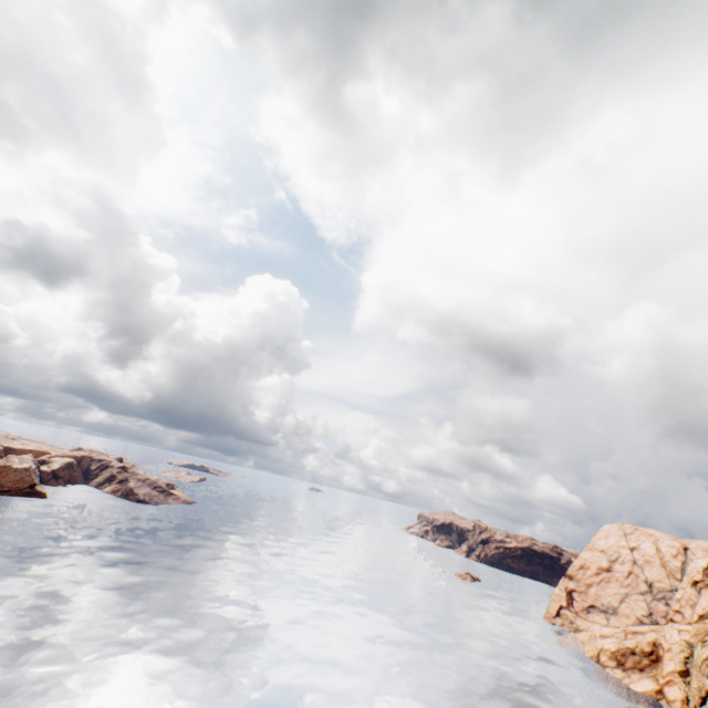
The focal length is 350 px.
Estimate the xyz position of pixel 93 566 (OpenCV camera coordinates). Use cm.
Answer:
(-4459, 3645, 6059)

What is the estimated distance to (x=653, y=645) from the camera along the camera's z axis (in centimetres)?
6550

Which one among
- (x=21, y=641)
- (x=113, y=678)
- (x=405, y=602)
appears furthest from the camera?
(x=405, y=602)

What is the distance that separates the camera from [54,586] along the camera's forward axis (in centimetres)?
5106

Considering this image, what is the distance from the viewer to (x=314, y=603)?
67.0 m

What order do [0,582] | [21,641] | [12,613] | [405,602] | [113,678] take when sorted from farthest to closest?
[405,602] → [0,582] → [12,613] → [21,641] → [113,678]

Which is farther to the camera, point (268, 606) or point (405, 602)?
point (405, 602)

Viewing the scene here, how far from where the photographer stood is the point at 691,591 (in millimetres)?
71812

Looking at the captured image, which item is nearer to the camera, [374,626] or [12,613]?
[12,613]

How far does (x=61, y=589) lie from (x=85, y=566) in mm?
9891

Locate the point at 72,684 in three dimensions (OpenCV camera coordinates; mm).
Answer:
(-26892, 31541, 33812)

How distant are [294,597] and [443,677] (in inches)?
1148

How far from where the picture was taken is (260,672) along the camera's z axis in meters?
42.4

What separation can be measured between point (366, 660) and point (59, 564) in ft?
171

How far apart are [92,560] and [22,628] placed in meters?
25.4

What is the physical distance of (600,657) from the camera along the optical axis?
229ft

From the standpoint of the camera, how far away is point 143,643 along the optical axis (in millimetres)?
42625

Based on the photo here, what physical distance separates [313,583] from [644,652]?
64.1 meters

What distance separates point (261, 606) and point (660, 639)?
73769 millimetres

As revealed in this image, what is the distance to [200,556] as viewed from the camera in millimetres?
78375

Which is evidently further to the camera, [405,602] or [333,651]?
[405,602]

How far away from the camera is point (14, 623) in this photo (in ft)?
134

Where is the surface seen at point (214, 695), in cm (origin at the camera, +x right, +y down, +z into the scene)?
(-1448, 3531, 3662)
